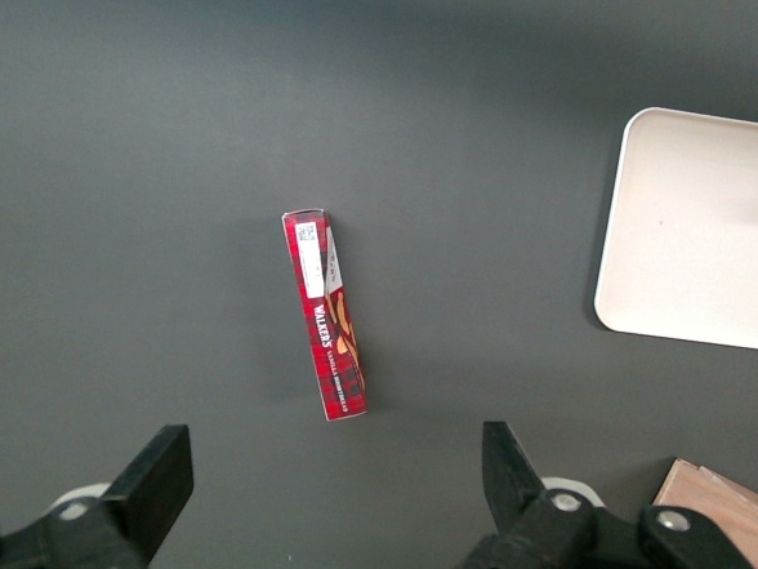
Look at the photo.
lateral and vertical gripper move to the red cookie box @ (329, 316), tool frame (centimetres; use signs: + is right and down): [-2.6, 5.2]
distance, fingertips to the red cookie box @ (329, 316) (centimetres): 33.2
